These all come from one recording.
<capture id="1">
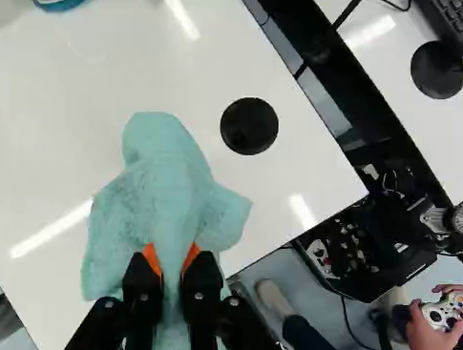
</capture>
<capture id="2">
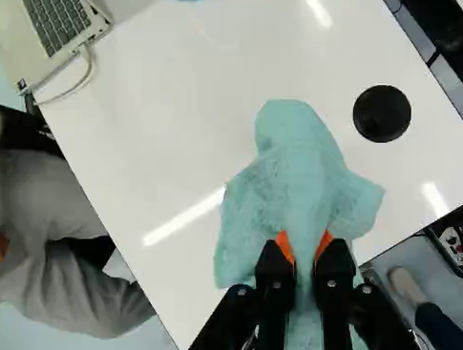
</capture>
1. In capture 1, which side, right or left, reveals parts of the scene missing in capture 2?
right
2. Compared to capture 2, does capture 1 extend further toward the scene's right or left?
right
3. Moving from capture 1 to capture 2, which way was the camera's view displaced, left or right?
left
